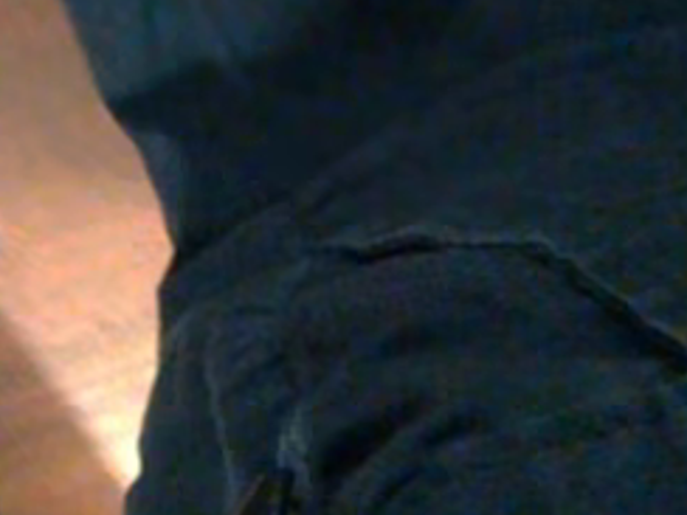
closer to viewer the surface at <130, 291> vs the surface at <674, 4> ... the surface at <674, 4>
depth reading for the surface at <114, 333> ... 34.5 cm
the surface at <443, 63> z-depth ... 28.8 cm
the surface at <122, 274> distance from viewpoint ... 33.8 cm
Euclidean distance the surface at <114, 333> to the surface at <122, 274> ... 2.4 cm
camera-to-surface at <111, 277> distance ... 33.9 cm
